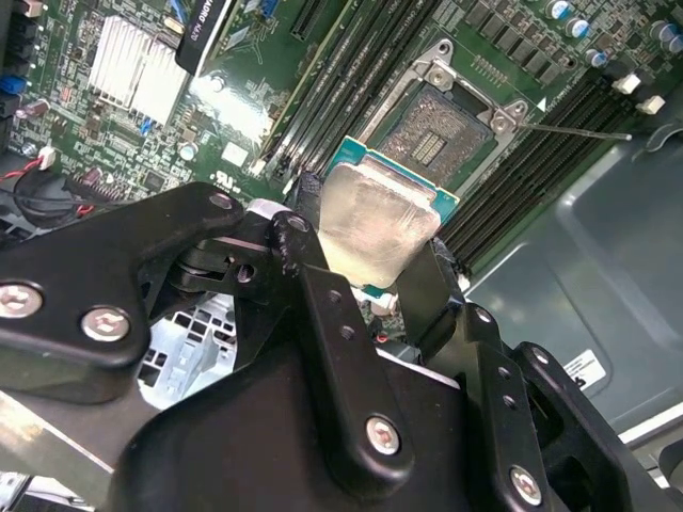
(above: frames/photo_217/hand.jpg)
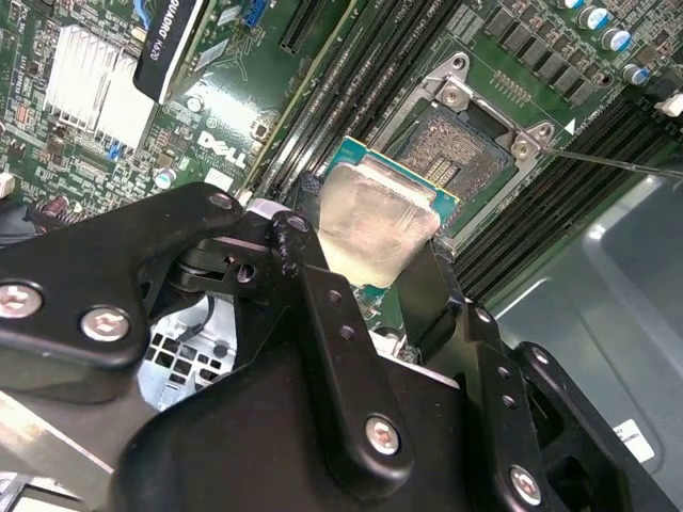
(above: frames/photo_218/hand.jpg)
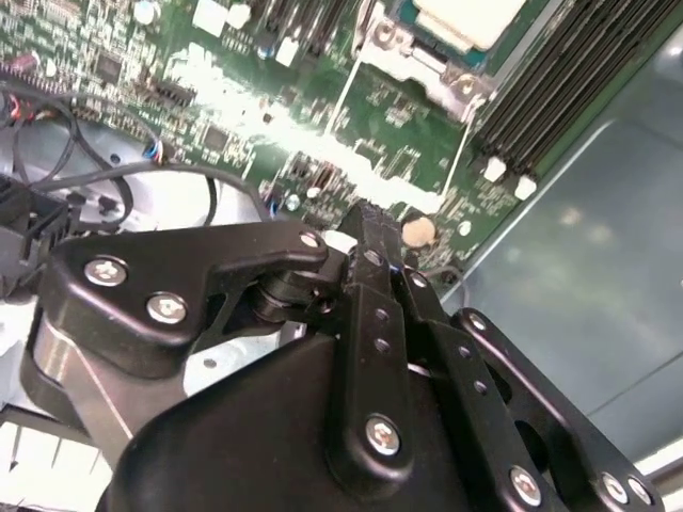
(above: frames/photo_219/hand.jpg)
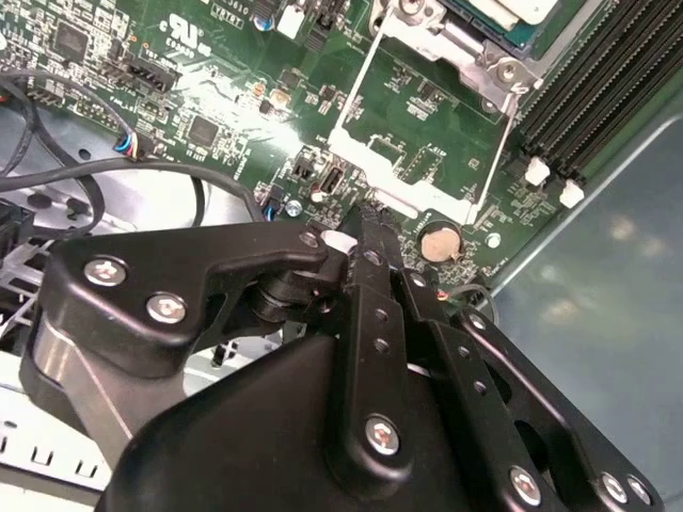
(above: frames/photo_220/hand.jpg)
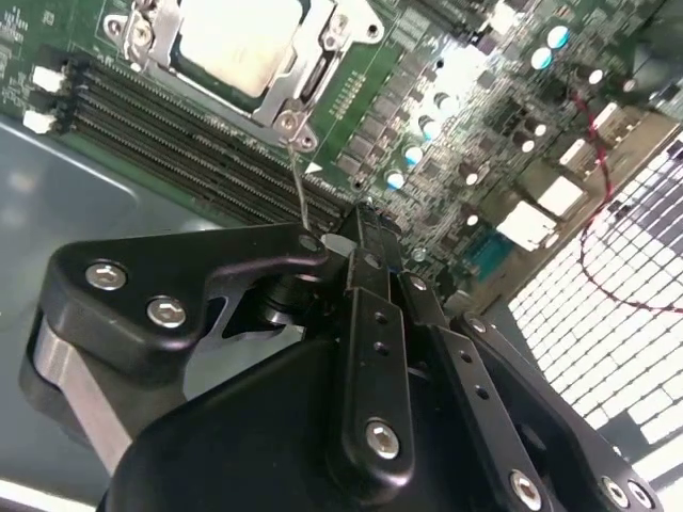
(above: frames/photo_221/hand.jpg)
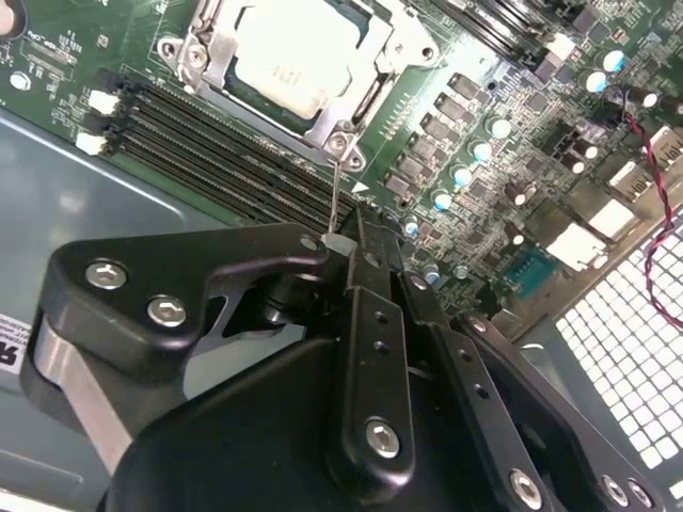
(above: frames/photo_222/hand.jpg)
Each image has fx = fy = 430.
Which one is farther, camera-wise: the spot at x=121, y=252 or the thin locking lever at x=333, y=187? The thin locking lever at x=333, y=187.
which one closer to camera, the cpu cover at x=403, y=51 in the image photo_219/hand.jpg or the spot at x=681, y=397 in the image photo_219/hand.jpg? The spot at x=681, y=397 in the image photo_219/hand.jpg.
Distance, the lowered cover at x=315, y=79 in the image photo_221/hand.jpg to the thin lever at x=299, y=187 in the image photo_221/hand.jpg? 51mm.
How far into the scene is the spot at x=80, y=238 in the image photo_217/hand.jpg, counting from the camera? 71mm.
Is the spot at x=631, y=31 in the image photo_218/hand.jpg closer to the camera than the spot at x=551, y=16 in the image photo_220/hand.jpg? No.
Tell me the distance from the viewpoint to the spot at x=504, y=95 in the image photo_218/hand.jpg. 197mm.
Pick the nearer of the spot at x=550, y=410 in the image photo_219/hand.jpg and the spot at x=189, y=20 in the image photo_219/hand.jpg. The spot at x=550, y=410 in the image photo_219/hand.jpg.
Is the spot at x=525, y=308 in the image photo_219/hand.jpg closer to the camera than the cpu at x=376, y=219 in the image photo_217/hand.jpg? No.
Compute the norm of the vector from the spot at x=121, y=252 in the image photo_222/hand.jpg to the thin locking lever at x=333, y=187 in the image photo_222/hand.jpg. 137mm.
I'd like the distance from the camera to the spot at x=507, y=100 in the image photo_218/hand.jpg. 198mm.
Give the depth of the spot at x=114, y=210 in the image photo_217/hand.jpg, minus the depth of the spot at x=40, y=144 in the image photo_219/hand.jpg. -146mm.
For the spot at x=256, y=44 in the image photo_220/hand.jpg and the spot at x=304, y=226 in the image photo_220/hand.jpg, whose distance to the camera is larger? The spot at x=256, y=44 in the image photo_220/hand.jpg.
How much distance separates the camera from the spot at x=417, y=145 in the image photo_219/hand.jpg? 222mm.
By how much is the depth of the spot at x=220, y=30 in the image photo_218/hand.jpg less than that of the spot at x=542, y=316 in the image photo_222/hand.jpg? 69mm.
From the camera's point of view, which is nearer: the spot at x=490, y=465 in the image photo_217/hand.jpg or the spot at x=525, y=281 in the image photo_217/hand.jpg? The spot at x=490, y=465 in the image photo_217/hand.jpg.
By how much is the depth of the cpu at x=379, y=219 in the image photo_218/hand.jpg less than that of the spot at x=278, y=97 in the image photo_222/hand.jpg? 37mm.
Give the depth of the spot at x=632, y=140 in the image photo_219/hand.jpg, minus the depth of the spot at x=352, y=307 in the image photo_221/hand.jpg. 96mm.
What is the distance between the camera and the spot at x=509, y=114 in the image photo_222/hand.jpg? 189mm.
